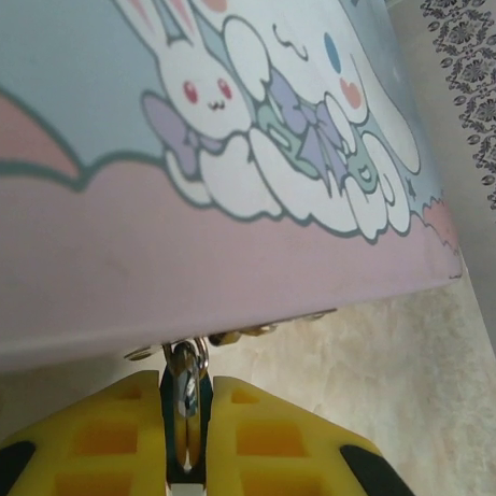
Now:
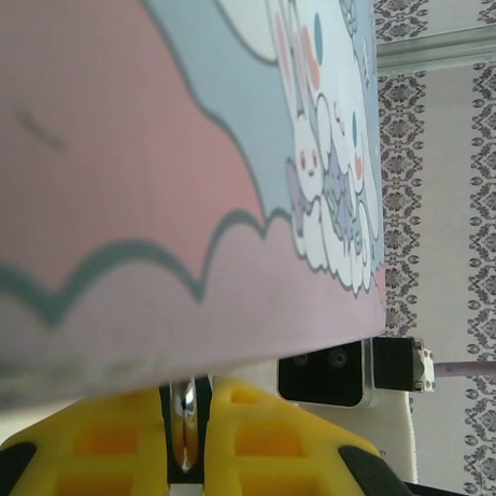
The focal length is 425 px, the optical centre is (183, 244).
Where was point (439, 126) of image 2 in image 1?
out of view
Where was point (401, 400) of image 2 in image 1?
out of view
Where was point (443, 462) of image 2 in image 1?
out of view
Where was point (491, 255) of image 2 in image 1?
out of view
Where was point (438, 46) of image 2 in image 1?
out of view
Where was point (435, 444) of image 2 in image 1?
out of view
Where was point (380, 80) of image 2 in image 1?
out of view
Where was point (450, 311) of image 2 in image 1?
out of view
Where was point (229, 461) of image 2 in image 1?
on the gripper
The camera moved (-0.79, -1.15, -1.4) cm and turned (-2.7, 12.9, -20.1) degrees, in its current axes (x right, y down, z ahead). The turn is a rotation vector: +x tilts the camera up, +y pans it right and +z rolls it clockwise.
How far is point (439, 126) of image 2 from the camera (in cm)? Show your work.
In image 1: out of view, so can't triangulate
Depth ≈ 64.4 cm
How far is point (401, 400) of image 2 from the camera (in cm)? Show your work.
In image 1: out of view, so can't triangulate
Depth ≈ 18.4 cm
